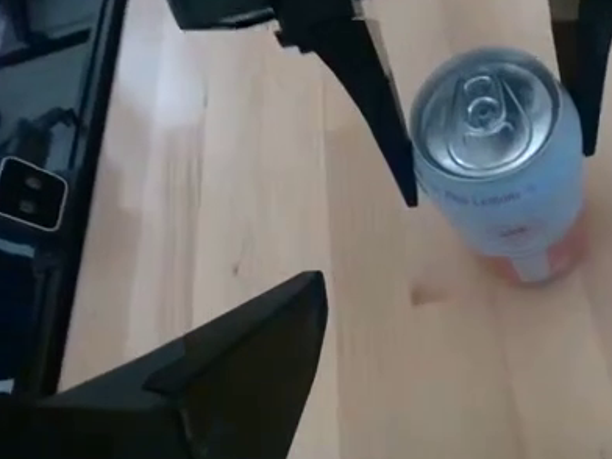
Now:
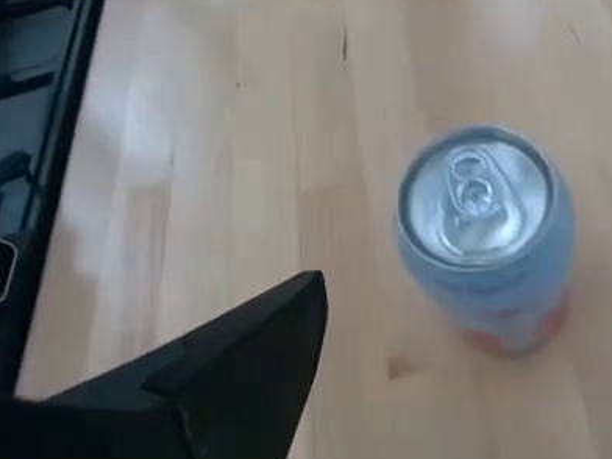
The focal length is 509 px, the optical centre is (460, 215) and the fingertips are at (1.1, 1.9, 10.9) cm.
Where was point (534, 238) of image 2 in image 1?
[538, 151]
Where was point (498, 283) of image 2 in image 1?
[504, 195]
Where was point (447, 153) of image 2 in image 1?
[459, 75]
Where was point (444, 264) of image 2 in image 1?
[452, 176]
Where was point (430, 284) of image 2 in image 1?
[441, 200]
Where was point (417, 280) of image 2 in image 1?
[432, 199]
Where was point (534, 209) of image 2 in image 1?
[539, 125]
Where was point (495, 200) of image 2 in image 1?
[502, 117]
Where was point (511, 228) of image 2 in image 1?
[516, 142]
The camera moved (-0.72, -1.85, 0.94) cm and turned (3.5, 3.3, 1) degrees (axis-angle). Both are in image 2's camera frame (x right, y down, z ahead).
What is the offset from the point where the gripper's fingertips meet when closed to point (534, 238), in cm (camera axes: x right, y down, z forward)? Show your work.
Match in image 1: (538, 151)
Lens distortion: small
Corrected for the turn = (538, 151) rotated by (-3.5, -3.3, -1) degrees = (507, 182)
Parallax in y = 182 - 238 = -56 px
Pixels from centre = 182 - 215 = -33 px
Depth = (focal length * move down - pixels from centre * move ahead) / parallax = (509 * (-1.85) - (-33) * 0.94) / (-56) = (-941.65 - (-31.02)) / (-56) = -910.63 / (-56) = 16.3 cm
Right of the camera = (x - centre x) * depth / focal length = (534 - 460) * 16.3 / 509 = 2.4 cm
Down from the camera = (y - centre y) * depth / focal length = (238 - 215) * 16.3 / 509 = 0.7 cm
Offset = (right, down, depth) - fingertips = (2.4, 0.7, 16.3) - (1.1, 1.9, 10.9) = (1.3, -1.2, 5.4) cm
Between the fingers? no
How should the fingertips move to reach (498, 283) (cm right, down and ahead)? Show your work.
Match in image 1: (504, 195)
Lens distortion: small
Corrected for the turn = (504, 195) rotated by (-3.5, -3.3, -1) degrees = (474, 226)
Parallax in y = 226 - 283 = -57 px
Pixels from centre = 226 - 215 = 11 px
Depth = (focal length * move down - pixels from centre * move ahead) / parallax = (509 * (-1.85) - 11 * 0.94) / (-57) = (-941.65 - 10.34) / (-57) = -951.99 / (-57) = 16.7 cm
Right of the camera = (x - centre x) * depth / focal length = (498 - 460) * 16.7 / 509 = 1.2 cm
Down from the camera = (y - centre y) * depth / focal length = (283 - 215) * 16.7 / 509 = 2.2 cm
Offset = (right, down, depth) - fingertips = (1.2, 2.2, 16.7) - (1.1, 1.9, 10.9) = (0.1, 0.3, 5.8) cm
Between the fingers? no
